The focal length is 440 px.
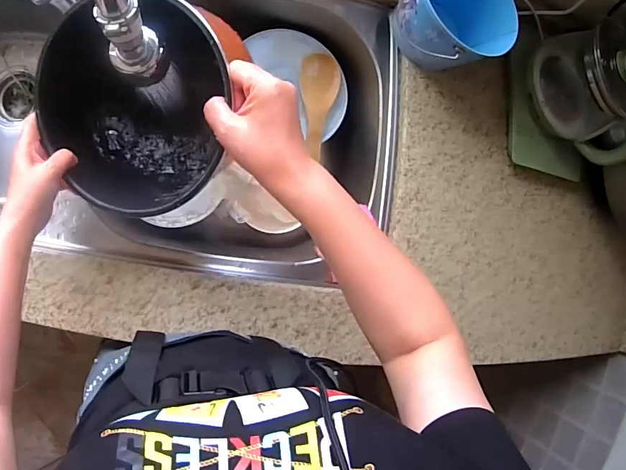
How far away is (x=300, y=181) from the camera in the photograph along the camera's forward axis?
0.36 metres

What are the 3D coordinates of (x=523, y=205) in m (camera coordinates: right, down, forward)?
(0.370, -0.040, 0.699)

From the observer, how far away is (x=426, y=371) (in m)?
0.34

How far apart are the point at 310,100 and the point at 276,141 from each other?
1.185 ft

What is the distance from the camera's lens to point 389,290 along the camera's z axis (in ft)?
1.19

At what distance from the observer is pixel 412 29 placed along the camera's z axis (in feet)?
1.79

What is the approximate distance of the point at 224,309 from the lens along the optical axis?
1.842 feet

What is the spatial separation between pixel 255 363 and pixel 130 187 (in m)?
0.25

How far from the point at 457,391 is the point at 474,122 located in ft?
1.52

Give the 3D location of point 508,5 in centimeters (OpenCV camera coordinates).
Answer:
(29.6, -29.2, 50.9)

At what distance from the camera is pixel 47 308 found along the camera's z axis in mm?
492

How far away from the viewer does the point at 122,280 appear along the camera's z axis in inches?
20.27

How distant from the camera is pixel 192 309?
0.55m

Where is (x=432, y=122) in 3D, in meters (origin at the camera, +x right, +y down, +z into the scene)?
(0.187, -0.158, 0.631)

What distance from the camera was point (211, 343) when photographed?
44.3 centimetres
